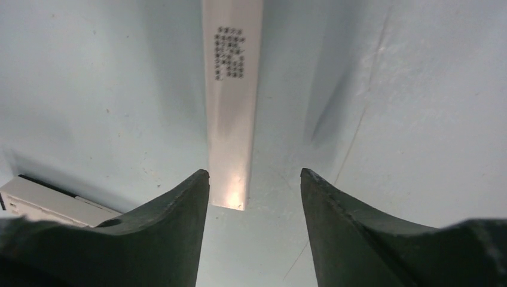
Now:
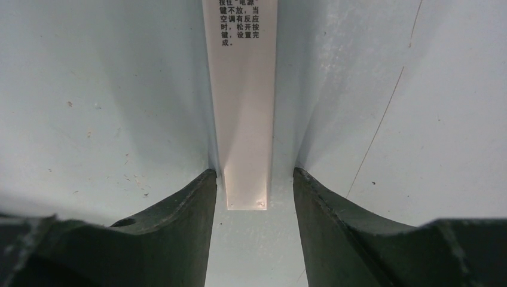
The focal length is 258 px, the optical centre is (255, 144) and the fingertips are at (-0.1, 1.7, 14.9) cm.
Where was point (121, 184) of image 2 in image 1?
[140, 175]
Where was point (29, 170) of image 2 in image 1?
[76, 156]
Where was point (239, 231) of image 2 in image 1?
[232, 226]
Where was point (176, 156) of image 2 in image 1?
[182, 157]
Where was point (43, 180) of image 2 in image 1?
[85, 165]
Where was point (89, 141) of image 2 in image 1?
[119, 139]
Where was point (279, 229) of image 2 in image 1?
[266, 229]
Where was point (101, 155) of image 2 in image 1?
[127, 151]
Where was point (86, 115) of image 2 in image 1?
[118, 120]
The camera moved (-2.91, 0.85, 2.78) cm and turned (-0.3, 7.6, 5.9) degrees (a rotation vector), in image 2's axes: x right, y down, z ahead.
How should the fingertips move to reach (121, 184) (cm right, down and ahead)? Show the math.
Match in image 1: (140, 175)
Lens distortion: small
Without the rotation = (140, 175) rotated by (0.3, -7.6, -5.9) degrees = (100, 190)
Parallax in x = 100 - 121 = -21 px
Pixels from centre = 100 - 255 = -155 px
Depth = (focal length × move right - pixels from centre × move ahead) / parallax = (258 × (-2.91) - (-155) × 2.78) / (-21) = (-750.78 - (-430.9)) / (-21) = -319.88 / (-21) = 15.2 cm
Right of the camera = (x - centre x) × depth / focal length = (121 - 255) × 15.2 / 258 = -7.9 cm
Down from the camera = (y - centre y) × depth / focal length = (184 - 144) × 15.2 / 258 = 2.4 cm
From the fingertips = (right, down, depth) - fingertips = (-7.9, 2.4, 15.2) - (-0.1, 1.7, 14.9) = (-7.8, 0.7, 0.3) cm
Between the fingers? no
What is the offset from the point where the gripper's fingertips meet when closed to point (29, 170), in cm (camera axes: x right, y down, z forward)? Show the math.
Match in image 1: (76, 156)
Lens distortion: small
Without the rotation = (76, 156) rotated by (0.3, -7.6, -5.9) degrees = (22, 178)
Parallax in y = 178 - 170 = 8 px, too small to triangulate
Depth by eye ≈ 15.1 cm
Right of the camera ≈ -13.4 cm
Down from the camera ≈ 1.5 cm
From the fingertips = (right, down, depth) - fingertips = (-13.4, 1.5, 15.1) - (-0.1, 1.7, 14.9) = (-13.3, -0.2, 0.2) cm
Between the fingers? no
